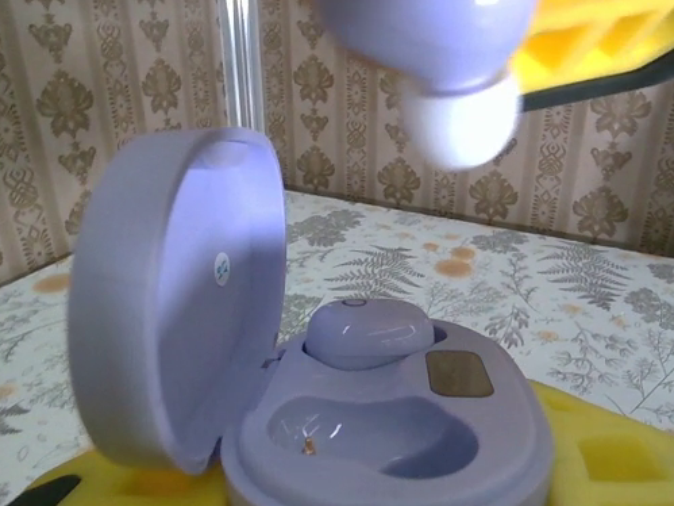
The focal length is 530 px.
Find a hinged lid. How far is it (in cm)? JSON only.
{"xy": [177, 301], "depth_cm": 6.7}
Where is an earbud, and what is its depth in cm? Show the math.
Position in the image: (354, 334)
Endpoints: (307, 334), (434, 334)
Size in pixels = 434 - 307 = 127 px
Actual size ≈ 2.0 cm
Distance = focal length * actual size / size in pixels = 530 * 2.0 / 127 = 8.3 cm
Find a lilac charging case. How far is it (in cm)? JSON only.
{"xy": [432, 445], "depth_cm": 6.3}
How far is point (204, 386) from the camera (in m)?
0.070
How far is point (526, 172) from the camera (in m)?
0.705
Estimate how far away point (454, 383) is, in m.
0.070
